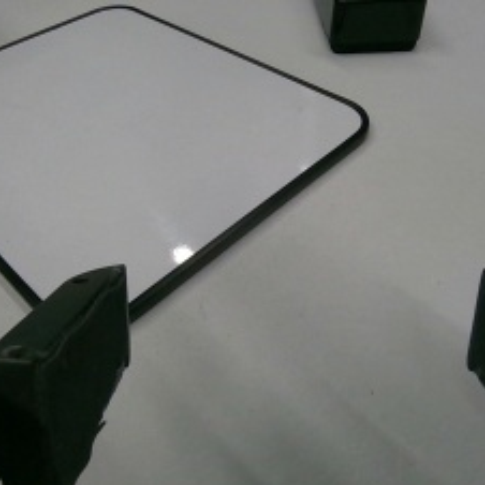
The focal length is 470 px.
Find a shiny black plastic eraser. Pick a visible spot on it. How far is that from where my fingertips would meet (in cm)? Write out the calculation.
Where the fingertips would meet: pixel (289, 284), depth ~ 11.2 cm
Shiny black plastic eraser: pixel (372, 26), depth ~ 24.9 cm
Ahead = object depth - fingertip depth = 24.9 - 11.2 = 13.7 cm
Right of the fingertips ~ 5.5 cm
Down from the fingertips ~ -13.0 cm
Straight-line distance = sqrt(ahead**2 + right**2 + down**2) = sqrt(13.7**2 + 5.5**2 + (-13.0)**2) = 19.7 cm
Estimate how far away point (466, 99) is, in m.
0.227
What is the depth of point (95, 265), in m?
0.164
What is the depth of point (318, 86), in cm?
23.2
